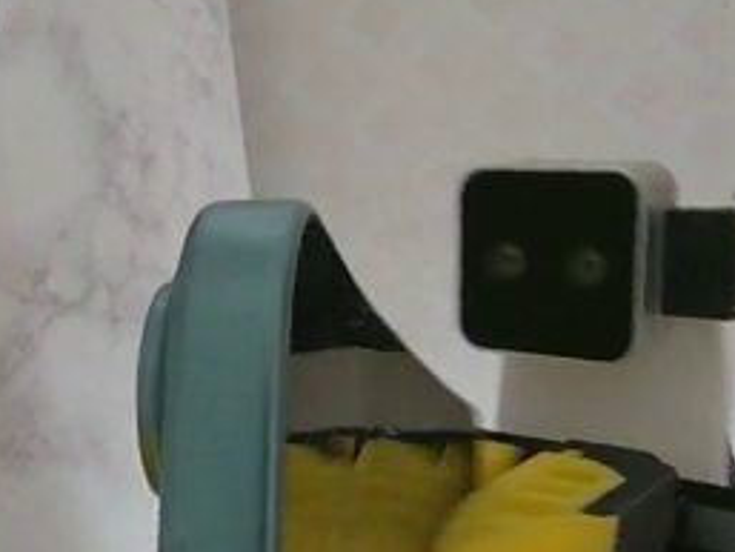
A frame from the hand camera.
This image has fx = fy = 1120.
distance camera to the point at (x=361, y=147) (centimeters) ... 69.7
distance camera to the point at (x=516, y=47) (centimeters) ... 67.9
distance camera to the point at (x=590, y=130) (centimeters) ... 68.0
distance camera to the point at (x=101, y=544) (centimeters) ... 39.5
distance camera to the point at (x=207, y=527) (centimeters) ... 6.8
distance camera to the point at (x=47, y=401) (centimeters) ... 36.0
